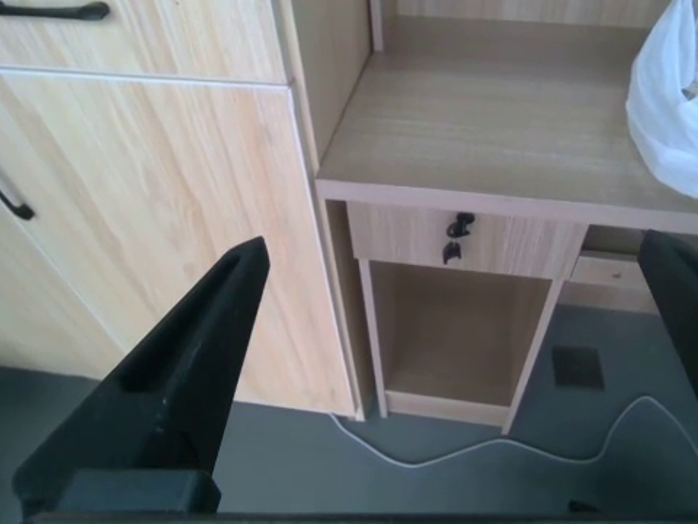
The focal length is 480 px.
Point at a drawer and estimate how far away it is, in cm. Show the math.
Position in the image: (518, 246)
Opposite edges: (351, 231), (568, 251)
Apparent size = sqrt((568 - 351)^2 + (251 - 231)^2) = 218 px
Physical size: about 25.6 cm
Depth = focal length * physical size / apparent size = 480 * 25.6 / 218 = 56.4 cm
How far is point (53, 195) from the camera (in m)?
0.576
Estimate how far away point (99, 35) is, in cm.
41.8
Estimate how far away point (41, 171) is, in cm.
54.8
